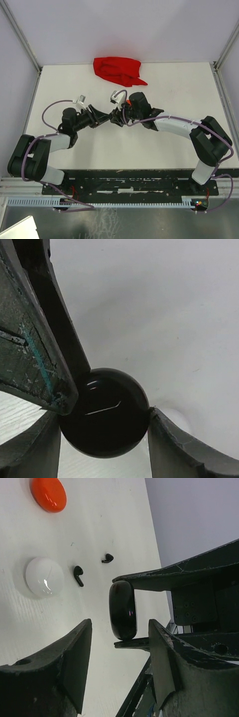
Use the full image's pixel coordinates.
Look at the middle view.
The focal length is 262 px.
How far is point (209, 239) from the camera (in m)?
0.295
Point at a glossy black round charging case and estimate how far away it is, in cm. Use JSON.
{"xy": [104, 412], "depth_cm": 13.2}
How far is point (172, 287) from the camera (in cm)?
28.4
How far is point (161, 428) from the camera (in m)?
0.109
